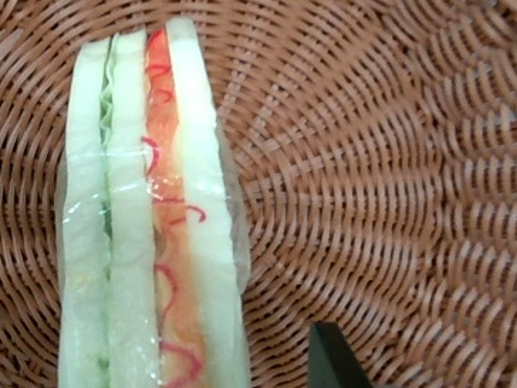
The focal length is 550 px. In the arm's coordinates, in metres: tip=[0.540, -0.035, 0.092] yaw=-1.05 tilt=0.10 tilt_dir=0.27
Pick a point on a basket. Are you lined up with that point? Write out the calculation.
Basket: at (394, 61)
Where the gripper would land: (150, 331)
Error right in the picture ≈ 0.102 m
Error up in the picture ≈ 0.085 m
Picture right, in the arm's axes = (cos(yaw), sin(yaw)) = (cos(-1.05), sin(-1.05)) = (0.498, -0.867)
Picture up, in the arm's axes = (-sin(yaw), cos(yaw)) = (0.867, 0.498)
Move = error right × picture right + error up × picture up = 0.102 × (0.498, -0.867) + 0.085 × (0.867, 0.498) = (0.124, -0.046) m
New position = tip + move = (0.540, -0.035) + (0.124, -0.046) = (0.664, -0.081) m
Distance to move = √(0.124² + (-0.046)²) = 0.132 m
Lined up (within 0.02 m)? 0.132 ≥ 0.02, so no
